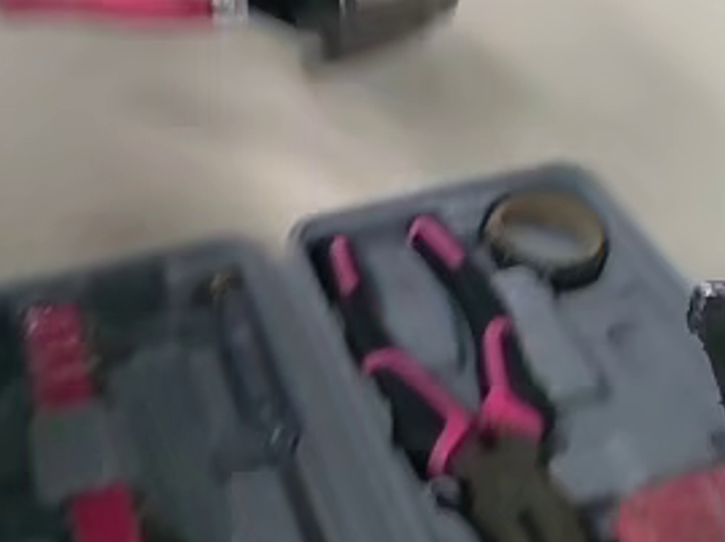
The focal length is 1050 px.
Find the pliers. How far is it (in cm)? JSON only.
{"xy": [491, 446], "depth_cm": 29.9}
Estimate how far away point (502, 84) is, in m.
0.441
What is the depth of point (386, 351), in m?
0.325
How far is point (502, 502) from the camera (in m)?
0.283
